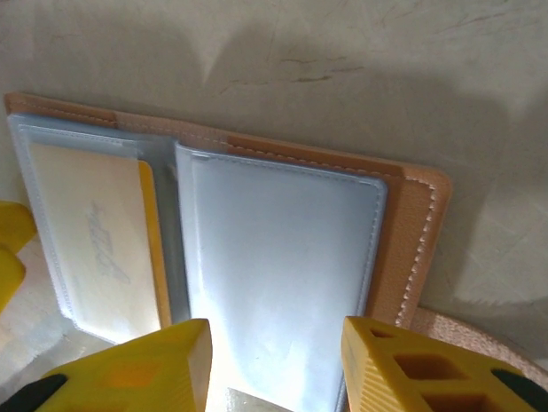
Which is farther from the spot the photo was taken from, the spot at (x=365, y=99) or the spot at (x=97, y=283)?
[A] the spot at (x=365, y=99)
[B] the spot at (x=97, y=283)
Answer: B
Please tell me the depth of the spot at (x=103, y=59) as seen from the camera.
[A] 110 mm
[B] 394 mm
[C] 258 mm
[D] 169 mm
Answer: A
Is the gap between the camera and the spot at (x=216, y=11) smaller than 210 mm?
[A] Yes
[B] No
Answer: A
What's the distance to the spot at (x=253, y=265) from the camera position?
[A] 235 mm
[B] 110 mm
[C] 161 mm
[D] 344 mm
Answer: B
